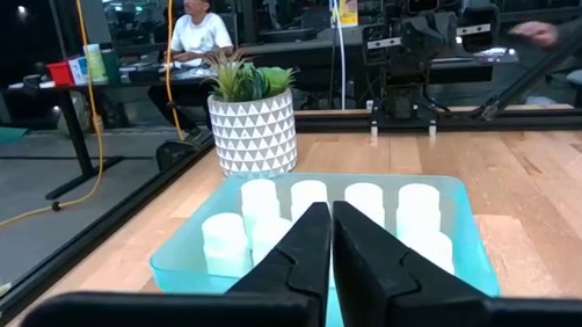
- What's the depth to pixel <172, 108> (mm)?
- 2112 millimeters.
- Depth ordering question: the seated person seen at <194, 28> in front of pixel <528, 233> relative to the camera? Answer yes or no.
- No
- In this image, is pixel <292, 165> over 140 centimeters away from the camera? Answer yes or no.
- No
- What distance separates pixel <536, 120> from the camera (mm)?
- Depth: 672 millimeters.
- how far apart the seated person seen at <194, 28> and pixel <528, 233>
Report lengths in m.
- Roughly 2.656 meters in a straight line.
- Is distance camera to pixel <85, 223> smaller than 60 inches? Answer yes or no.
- No
